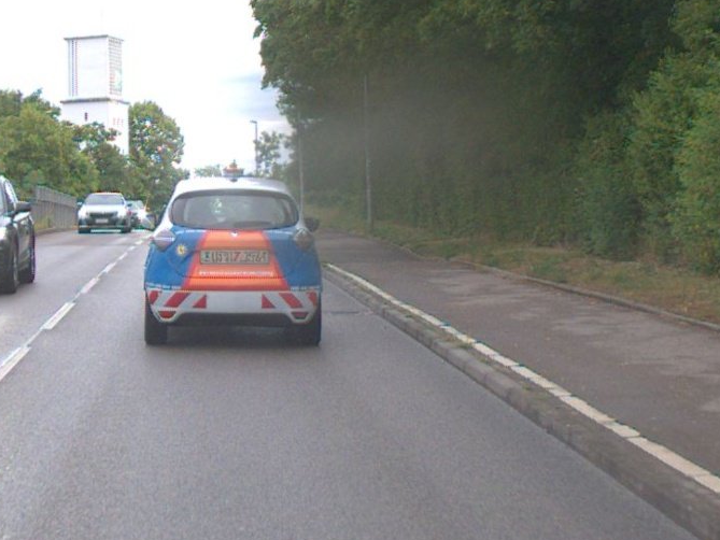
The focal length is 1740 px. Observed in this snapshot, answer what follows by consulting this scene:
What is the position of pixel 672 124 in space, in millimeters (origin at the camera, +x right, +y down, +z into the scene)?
(4161, -1865, 23472)

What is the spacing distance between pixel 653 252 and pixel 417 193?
25875 mm

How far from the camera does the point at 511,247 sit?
32.0m

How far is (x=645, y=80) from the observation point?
1136 inches

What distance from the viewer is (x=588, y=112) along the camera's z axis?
34.8 m

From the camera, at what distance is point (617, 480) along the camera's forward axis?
360 inches

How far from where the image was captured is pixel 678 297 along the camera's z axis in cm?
1840

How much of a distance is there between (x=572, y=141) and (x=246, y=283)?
18.8 m

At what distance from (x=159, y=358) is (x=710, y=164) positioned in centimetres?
791

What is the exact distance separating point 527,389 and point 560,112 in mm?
22115

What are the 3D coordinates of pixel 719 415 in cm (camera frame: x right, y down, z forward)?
(212, 82, 1052)

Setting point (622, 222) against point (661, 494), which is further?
point (622, 222)

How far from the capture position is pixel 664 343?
14774 mm

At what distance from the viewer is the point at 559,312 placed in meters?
18.3

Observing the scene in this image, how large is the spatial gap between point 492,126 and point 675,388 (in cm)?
2807

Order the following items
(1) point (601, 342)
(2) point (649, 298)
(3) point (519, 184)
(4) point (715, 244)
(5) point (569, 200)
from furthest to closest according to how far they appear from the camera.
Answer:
(3) point (519, 184) > (5) point (569, 200) > (4) point (715, 244) > (2) point (649, 298) > (1) point (601, 342)

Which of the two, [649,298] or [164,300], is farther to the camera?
[649,298]

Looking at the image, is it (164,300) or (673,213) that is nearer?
(164,300)

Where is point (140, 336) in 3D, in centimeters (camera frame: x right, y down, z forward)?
(-218, 63, 1724)

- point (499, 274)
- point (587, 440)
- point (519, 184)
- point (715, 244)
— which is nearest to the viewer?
point (587, 440)

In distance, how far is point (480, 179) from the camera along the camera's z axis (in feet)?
127

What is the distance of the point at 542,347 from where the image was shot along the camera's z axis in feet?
48.8

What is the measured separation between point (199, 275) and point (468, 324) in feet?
10.1
